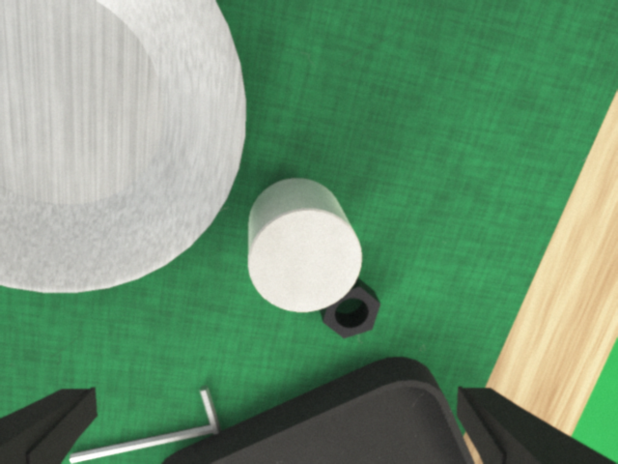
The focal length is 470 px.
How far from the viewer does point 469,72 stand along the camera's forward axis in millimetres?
206

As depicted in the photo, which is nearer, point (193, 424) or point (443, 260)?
point (443, 260)

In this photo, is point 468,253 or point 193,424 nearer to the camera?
point 468,253

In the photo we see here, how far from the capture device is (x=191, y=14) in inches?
6.70

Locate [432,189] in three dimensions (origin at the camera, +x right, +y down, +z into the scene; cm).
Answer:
(5.9, -2.0, 22.5)

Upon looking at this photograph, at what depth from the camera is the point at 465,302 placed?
25.0 centimetres

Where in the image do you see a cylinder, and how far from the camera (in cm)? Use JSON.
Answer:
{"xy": [301, 246], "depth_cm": 18.0}

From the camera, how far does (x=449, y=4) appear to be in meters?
0.195

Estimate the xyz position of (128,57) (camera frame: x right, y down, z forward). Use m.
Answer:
(-0.071, -0.068, 0.185)

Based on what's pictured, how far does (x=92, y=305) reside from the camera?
0.227 metres

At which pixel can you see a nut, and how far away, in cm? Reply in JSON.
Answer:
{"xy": [355, 317], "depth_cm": 23.9}

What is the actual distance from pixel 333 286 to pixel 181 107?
0.310 feet

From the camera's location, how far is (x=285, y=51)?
194 millimetres

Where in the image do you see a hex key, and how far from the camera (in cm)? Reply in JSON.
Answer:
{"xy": [157, 438], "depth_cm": 25.7}

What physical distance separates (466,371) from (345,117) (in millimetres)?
161

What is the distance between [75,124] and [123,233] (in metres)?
0.048

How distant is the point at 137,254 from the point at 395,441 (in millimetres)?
185

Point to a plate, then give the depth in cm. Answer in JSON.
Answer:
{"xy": [112, 136], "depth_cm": 19.5}

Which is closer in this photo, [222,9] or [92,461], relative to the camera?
[222,9]

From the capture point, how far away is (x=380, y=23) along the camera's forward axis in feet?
0.638

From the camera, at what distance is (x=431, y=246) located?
0.236 metres
